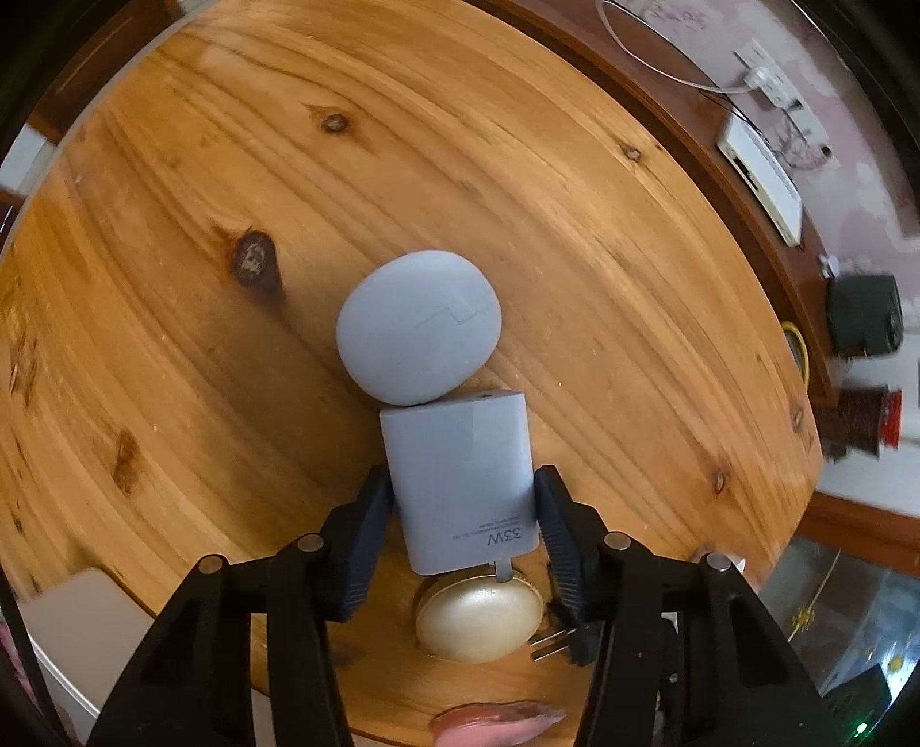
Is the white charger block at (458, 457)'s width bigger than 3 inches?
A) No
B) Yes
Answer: A
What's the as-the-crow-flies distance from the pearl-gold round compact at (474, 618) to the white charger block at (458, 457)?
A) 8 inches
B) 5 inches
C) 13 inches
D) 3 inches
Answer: D
